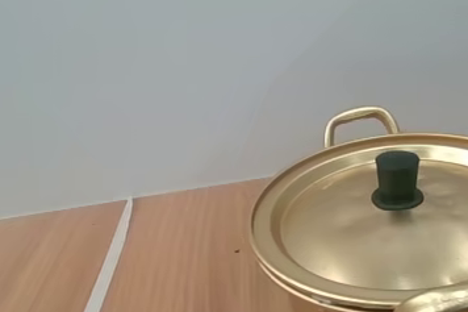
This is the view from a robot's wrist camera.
> Judging by the image, how wide do you think the black knob at pixel <397, 166> is? Roughly is fine. Spell it out.
Two centimetres
> From the image, estimate how long the black knob at pixel <397, 166> really is. Roughly is fine. Spell it out.
Three centimetres
